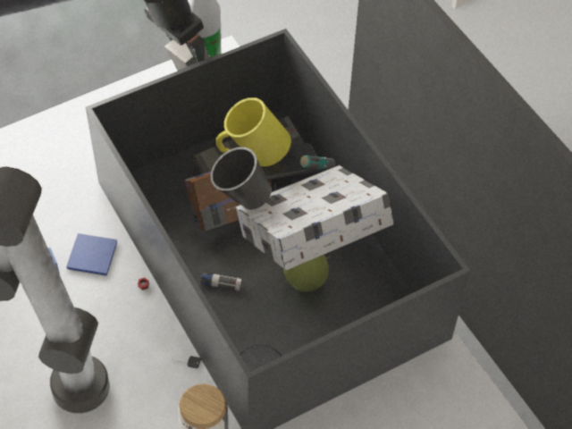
Check if the battery at (317,163) is closer to camera than the jar at (203,408). Reply YES or NO.

NO.

Check if the cup at (241,178) is closer to camera than the spot at pixel (117,23). Reply YES or NO.

YES.

Check if the spot at pixel (281,195) is closer to camera than the spot at pixel (16,35). Reply YES or NO.

YES.

what is distance of the key at (189,361) to the camera

Roughly 2.05 m.

What's the distance to the spot at pixel (383,248) from the camera position?

Roughly 2.19 m.

